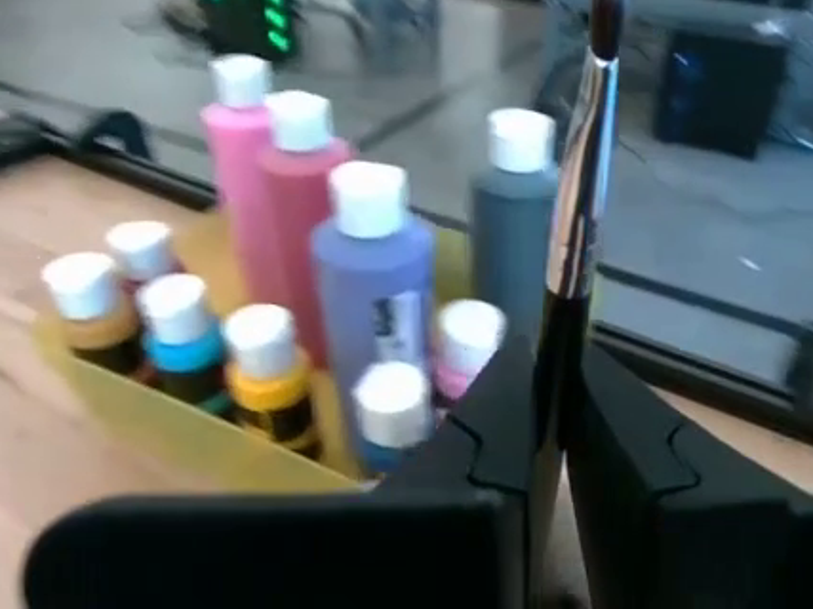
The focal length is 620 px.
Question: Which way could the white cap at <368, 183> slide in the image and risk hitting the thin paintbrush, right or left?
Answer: right

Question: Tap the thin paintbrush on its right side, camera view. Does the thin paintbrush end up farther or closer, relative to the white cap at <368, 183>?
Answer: closer

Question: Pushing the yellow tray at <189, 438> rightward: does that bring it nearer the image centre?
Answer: yes

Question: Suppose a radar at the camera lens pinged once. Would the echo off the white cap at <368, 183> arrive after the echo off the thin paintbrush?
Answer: yes

